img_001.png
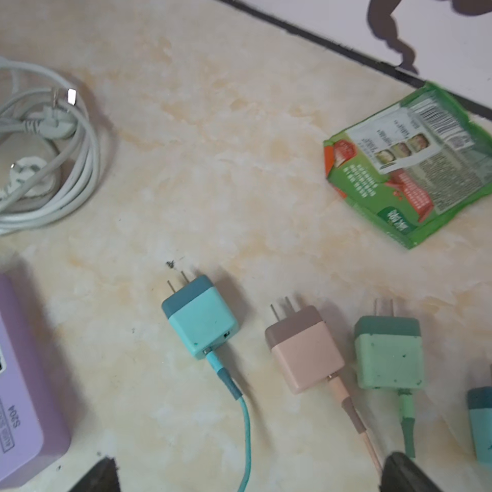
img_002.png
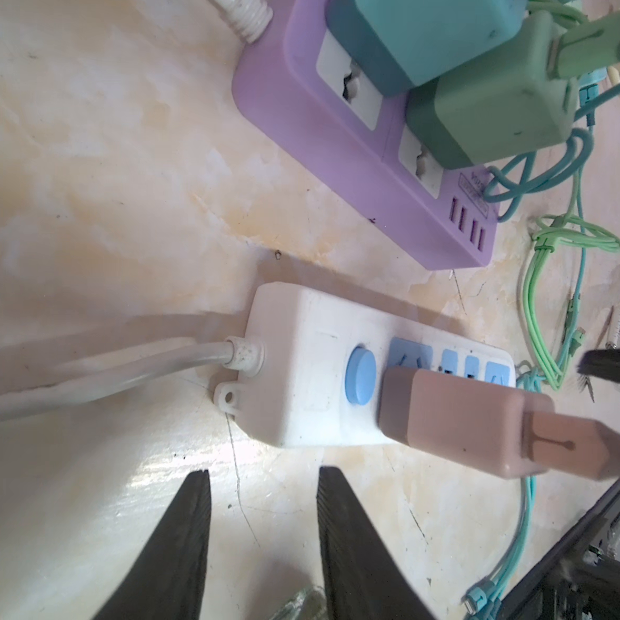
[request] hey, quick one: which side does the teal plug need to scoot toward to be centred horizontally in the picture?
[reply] Left
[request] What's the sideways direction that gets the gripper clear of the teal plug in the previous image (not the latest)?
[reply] Left
